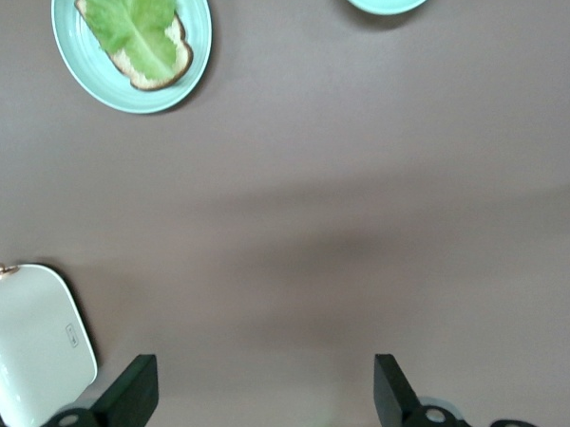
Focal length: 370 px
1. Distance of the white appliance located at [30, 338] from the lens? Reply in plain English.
The camera is separated from the white appliance located at [30, 338] by 49.6 cm.
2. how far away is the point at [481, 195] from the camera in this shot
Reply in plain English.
From the viewpoint of this photo, the point at [481, 195] is 49.7 cm away.
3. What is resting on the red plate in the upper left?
The plate is light turquoise, not red; it holds bread topped with a green leaf.
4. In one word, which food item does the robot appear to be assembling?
Sandwich
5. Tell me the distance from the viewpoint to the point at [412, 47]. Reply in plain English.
The camera is separated from the point at [412, 47] by 45.5 cm.
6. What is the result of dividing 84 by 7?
Twelve
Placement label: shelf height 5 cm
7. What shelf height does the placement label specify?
The placement label specifies a shelf height of 5 cm.
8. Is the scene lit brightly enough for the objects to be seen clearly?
Yes, it is adequately lit.
